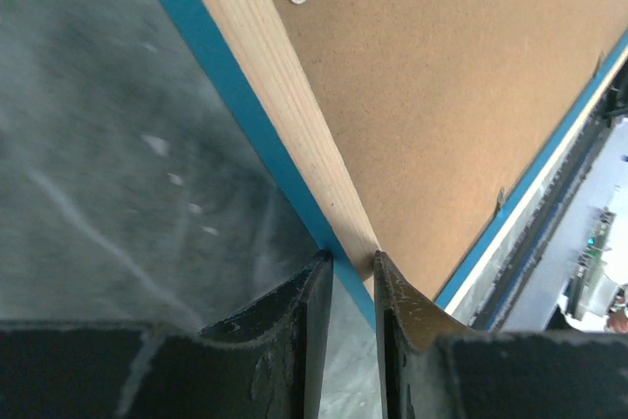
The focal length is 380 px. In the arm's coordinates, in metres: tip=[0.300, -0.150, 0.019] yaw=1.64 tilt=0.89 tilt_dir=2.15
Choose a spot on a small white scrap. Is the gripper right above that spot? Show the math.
Small white scrap: at (157, 143)
Spot straight below the gripper: (352, 256)
Offset right in the image ≈ -0.056 m
Offset up in the image ≈ 0.057 m
Image right, in the arm's axes = (cos(yaw), sin(yaw)) = (cos(1.64), sin(1.64)) = (-0.069, 0.998)
Image up, in the arm's axes = (-sin(yaw), cos(yaw)) = (-0.998, -0.069)
Move = offset right × image right + offset up × image up = -0.056 × (-0.069, 0.998) + 0.057 × (-0.998, -0.069) = (-0.053, -0.060) m
Goal = tip + move = (0.300, -0.150) + (-0.053, -0.060) = (0.247, -0.210) m
Distance to move = √((-0.053)² + (-0.060)²) = 0.080 m
Lined up (within 0.02 m)? 0.080 ≥ 0.02, so no
